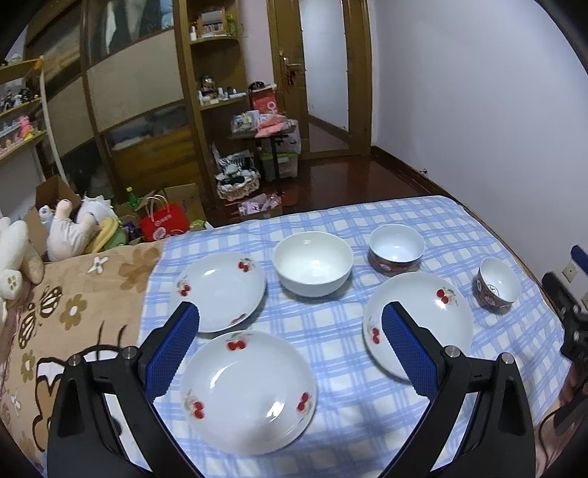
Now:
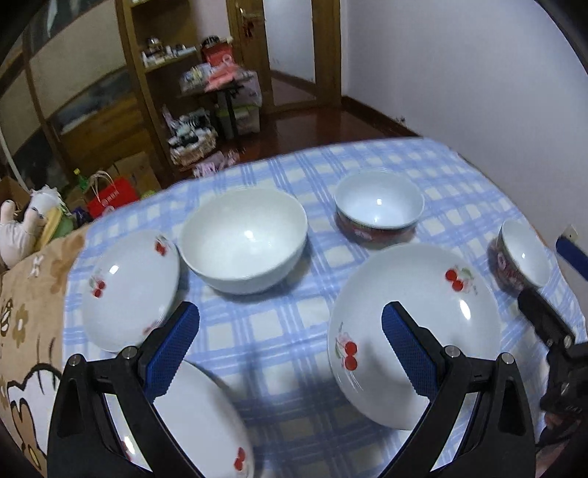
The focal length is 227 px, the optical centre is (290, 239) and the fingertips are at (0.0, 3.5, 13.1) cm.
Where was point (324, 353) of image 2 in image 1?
[360, 335]
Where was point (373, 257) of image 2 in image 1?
[390, 279]
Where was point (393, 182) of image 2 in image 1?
[406, 233]
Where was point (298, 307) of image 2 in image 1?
[345, 307]
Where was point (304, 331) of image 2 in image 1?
[347, 321]
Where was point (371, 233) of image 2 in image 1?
[390, 266]
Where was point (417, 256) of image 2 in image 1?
[418, 279]
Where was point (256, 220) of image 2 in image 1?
[317, 253]
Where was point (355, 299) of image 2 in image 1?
[379, 303]
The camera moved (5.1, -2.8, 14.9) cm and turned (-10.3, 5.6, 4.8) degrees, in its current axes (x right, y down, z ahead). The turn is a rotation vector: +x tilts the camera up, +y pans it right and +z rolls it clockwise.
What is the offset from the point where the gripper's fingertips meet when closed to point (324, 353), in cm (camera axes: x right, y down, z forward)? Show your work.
Same point in image 1: (360, 335)
Lens distortion: large, but it mostly cancels out here
Corrected for the turn = (360, 335) rotated by (10.3, -5.6, -4.8) degrees = (339, 283)
Parallax in y = 283 − 353 = -70 px
Pixels from centre = 283 − 239 = 44 px
Depth = (focal length × move down − pixels from centre × move ahead) ÷ parallax = (227 × (-2.8) − 44 × 14.9) ÷ (-70) = (-635.6 − 655.6) ÷ (-70) = -1291.2 ÷ (-70) = 18.4 cm
Right of the camera ≈ 3.0 cm
Down from the camera ≈ 10.3 cm
From the fingertips = (right, down, depth) − fingertips = (3.0, 10.3, 18.4) − (0.0, 3.5, 13.1) = (3.0, 6.8, 5.3) cm
Between the fingers? no
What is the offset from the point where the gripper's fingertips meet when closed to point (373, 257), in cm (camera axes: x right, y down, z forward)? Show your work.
Same point in image 1: (390, 279)
Lens distortion: too large to triangulate
Depth by eye ≈ 21.0 cm
Right of the camera ≈ 8.1 cm
Down from the camera ≈ 1.8 cm
From the fingertips = (right, down, depth) − fingertips = (8.1, 1.8, 21.0) − (0.0, 3.5, 13.1) = (8.1, -1.7, 7.9) cm
Between the fingers? no
